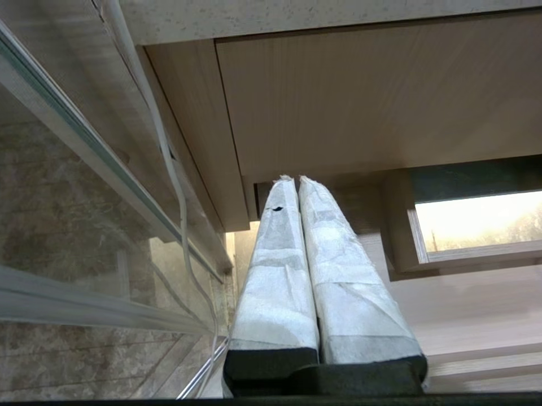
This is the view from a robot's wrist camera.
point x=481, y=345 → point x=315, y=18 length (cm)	70
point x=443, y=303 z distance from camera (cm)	72
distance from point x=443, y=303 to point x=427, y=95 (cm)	47
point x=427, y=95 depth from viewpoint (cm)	42
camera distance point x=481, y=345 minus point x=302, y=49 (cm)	36
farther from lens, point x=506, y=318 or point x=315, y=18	point x=506, y=318
